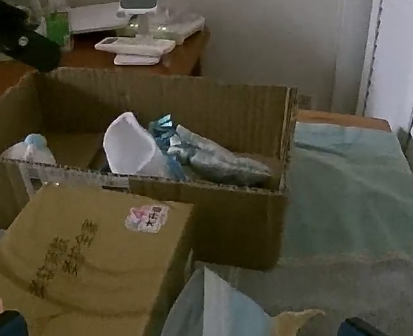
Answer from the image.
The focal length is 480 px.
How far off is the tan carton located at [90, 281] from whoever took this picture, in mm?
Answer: Approximately 210 mm
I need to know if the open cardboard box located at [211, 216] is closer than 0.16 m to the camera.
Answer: No
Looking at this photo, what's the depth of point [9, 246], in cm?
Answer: Approximately 22.7 cm
